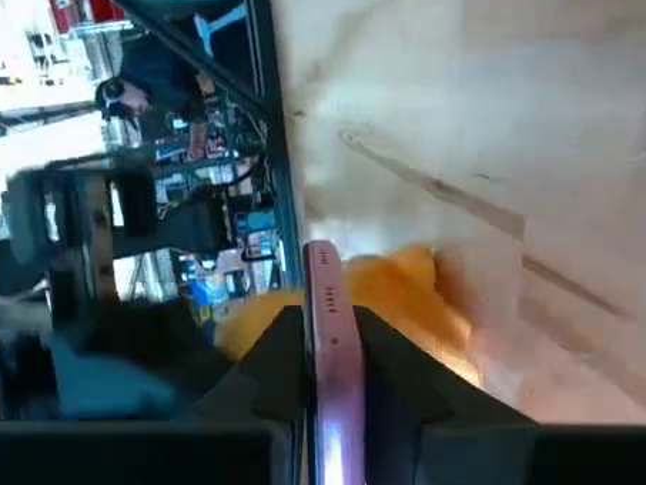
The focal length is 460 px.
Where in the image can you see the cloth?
(407,294)

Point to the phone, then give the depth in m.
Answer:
(324, 341), 0.080 m

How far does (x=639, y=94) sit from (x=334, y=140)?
1.028 feet

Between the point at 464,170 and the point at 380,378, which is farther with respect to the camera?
the point at 464,170

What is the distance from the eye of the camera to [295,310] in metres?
0.102

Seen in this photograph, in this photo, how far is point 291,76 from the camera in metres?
0.567

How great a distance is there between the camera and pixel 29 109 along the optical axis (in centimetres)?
371.4

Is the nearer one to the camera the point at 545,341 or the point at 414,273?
the point at 545,341

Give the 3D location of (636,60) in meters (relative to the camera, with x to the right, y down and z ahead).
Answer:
(0.086, -0.050, 0.133)

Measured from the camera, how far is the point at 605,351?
6.33 inches

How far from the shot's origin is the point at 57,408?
16.8 cm

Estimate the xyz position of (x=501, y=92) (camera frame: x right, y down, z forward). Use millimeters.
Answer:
(71, -60, 190)

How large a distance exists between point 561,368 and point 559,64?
0.111 metres

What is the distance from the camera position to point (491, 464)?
4.9 centimetres

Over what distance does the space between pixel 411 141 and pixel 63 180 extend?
0.191 metres

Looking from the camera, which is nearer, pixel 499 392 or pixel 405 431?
pixel 405 431

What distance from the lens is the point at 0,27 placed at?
351.2cm

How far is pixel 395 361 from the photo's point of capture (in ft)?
0.254

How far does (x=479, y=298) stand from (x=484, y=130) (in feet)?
0.266
